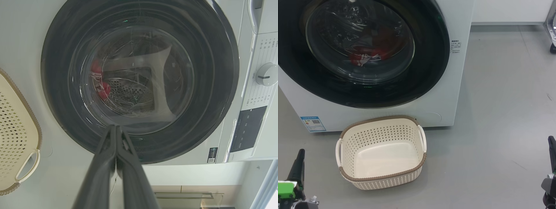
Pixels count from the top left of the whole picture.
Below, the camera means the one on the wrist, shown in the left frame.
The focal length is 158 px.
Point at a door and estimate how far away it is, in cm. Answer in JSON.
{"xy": [60, 96], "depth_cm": 38.1}
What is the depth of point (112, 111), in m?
0.470
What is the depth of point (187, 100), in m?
0.379
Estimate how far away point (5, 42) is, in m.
0.356
